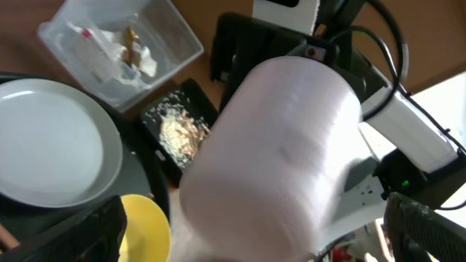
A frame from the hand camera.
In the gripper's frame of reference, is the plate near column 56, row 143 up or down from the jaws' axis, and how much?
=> down by 129 mm
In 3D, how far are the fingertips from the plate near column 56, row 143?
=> 395 mm
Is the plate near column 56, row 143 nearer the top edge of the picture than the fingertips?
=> yes
